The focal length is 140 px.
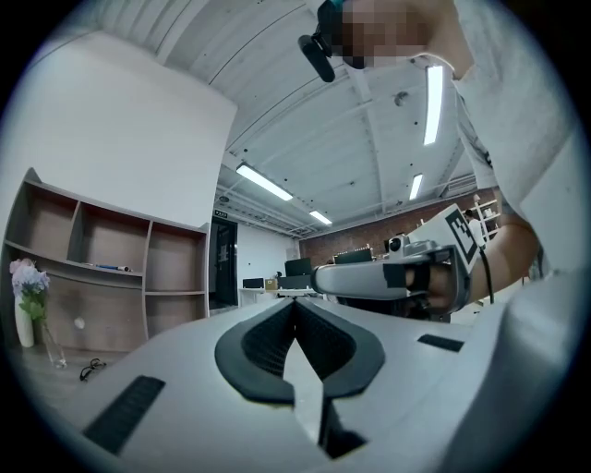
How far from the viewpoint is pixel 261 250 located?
426.8 centimetres

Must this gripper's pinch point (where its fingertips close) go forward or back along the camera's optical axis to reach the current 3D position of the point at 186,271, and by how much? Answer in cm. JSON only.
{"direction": "forward", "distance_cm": 46.1}

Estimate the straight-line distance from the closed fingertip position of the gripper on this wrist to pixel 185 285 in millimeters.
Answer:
718

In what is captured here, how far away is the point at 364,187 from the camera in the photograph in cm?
313.7

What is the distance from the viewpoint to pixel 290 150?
1997 millimetres

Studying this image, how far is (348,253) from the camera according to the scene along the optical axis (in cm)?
221.7

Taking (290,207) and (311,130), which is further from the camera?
(290,207)

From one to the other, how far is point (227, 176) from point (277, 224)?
2343 mm

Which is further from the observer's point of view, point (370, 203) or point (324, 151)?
point (370, 203)

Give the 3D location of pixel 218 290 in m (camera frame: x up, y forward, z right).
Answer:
(-1.534, 3.423, -2.138)

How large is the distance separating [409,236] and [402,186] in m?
4.161

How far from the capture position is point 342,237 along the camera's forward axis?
4653 mm

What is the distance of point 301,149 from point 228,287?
3.596 metres

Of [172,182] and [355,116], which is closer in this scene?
[172,182]

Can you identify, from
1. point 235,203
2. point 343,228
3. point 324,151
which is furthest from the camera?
point 343,228

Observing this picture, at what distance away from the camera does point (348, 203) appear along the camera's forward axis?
12.616 feet

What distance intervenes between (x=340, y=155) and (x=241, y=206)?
2.568 metres

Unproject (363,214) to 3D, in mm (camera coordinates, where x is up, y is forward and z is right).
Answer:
(691, 4406, 2282)

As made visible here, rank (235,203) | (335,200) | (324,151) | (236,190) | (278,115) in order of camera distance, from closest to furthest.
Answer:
(278,115) < (324,151) < (236,190) < (235,203) < (335,200)

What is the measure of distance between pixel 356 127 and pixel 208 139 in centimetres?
193.3

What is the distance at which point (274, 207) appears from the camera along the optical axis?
3.578 metres

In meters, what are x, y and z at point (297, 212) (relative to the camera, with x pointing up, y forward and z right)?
(0.644, 3.973, 0.060)

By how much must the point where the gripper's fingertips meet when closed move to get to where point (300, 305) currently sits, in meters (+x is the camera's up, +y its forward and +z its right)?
(0.000, -0.012, -0.004)

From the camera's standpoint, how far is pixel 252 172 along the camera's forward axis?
1.794 metres

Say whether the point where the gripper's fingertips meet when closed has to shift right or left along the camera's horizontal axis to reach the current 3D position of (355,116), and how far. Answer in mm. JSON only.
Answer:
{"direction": "right", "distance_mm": 797}

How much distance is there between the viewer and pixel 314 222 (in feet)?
15.161

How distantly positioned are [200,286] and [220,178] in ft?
7.786
